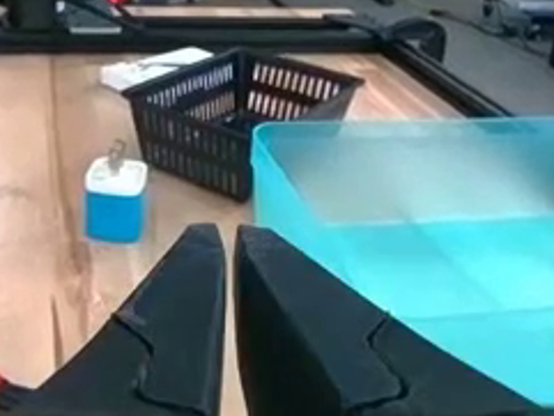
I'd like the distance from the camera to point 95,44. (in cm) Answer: about 70.6 cm
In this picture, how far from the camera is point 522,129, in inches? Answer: about 19.3 in
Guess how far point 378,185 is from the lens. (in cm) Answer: about 47.6 cm
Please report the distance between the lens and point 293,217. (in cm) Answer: about 39.2 cm
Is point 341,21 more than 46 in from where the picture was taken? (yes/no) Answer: no
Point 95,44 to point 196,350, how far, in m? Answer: about 0.681 m
